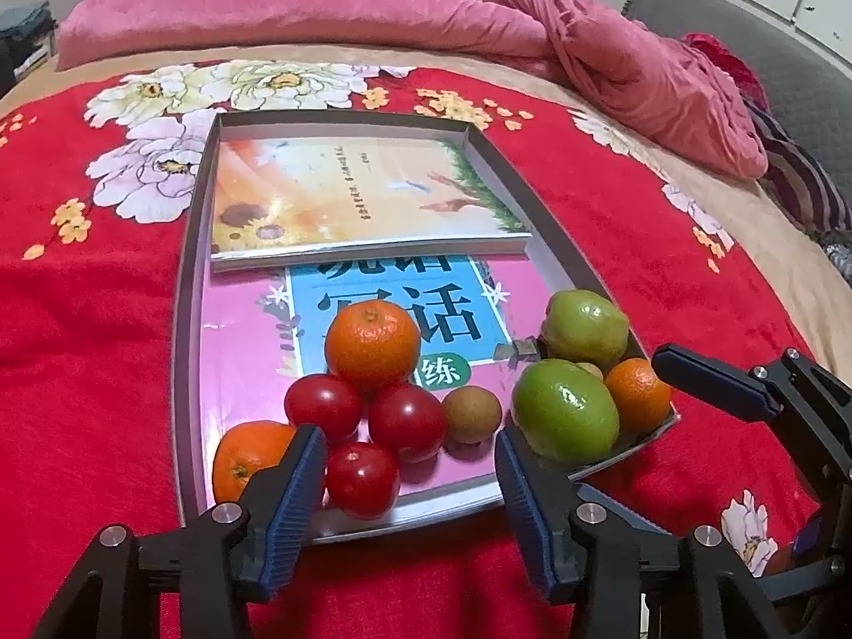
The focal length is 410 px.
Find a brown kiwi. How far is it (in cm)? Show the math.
Pixel: (472, 414)
Edge pixels: (469, 385), (477, 444)
Span in the image = √((477 - 469)² + (444 - 385)²) = 60 px
Real span ≈ 2.5 cm
Depth = focal length × real span / span in the image = 410 × 2.5 / 60 = 17.1 cm
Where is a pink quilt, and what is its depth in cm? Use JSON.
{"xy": [409, 17], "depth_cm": 53.0}
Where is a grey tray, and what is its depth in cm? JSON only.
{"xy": [192, 287], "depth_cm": 17.6}
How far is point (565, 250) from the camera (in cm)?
25.1
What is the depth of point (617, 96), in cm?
54.2
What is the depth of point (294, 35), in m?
0.493
